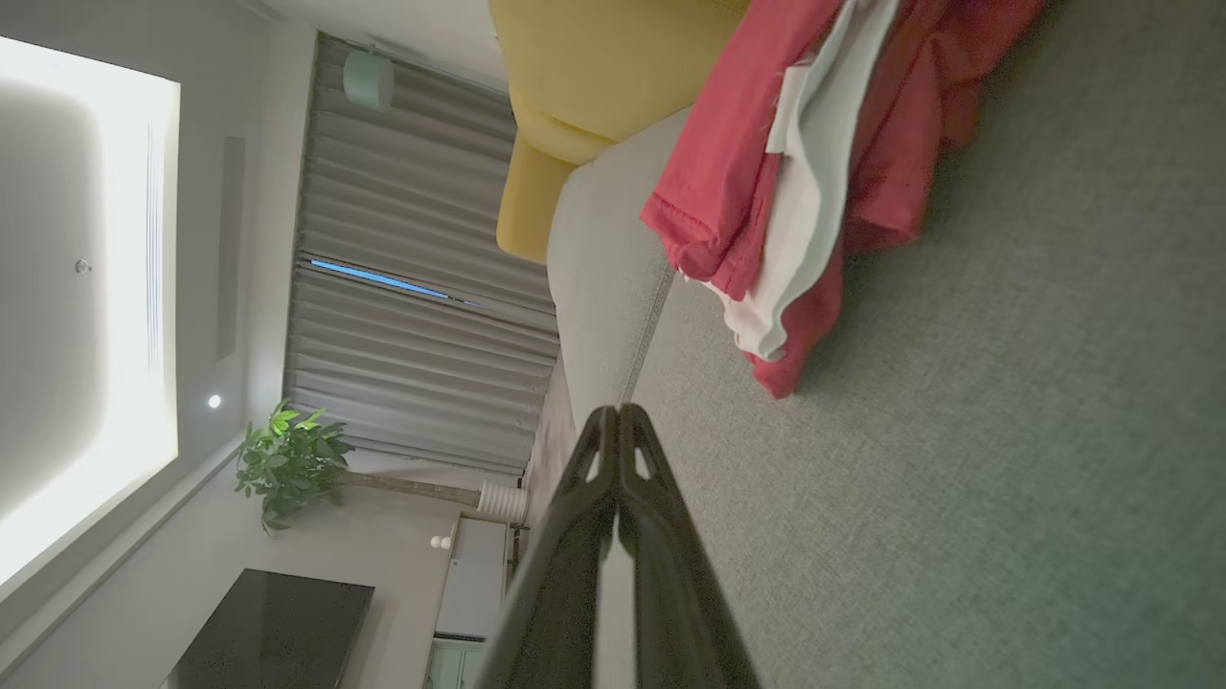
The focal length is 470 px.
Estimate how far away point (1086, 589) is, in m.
0.096
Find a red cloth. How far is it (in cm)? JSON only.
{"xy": [951, 39], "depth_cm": 12.4}
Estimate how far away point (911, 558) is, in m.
0.135
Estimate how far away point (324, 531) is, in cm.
304.7
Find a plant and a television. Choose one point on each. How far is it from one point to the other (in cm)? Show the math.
Plant: pixel (291, 460), depth ~ 294.9 cm
Television: pixel (279, 633), depth ~ 228.5 cm
Offset in the image plane ~ 84.1 cm
Depth offset = 294.9 - 228.5 = 66.4 cm
Total distance = sqrt(offset in the image plane**2 + depth offset**2) = sqrt(84.1**2 + 66.4**2) = 107.2 cm
